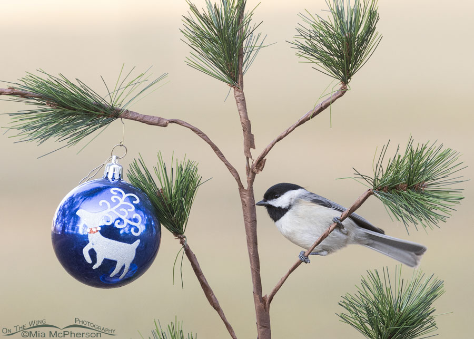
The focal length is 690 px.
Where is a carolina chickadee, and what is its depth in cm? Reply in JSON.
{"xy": [319, 216], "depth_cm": 50.8}
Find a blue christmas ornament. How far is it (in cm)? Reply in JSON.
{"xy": [106, 231], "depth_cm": 39.5}
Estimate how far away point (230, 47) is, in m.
0.431
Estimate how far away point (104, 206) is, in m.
0.399
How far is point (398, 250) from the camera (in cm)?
49.5
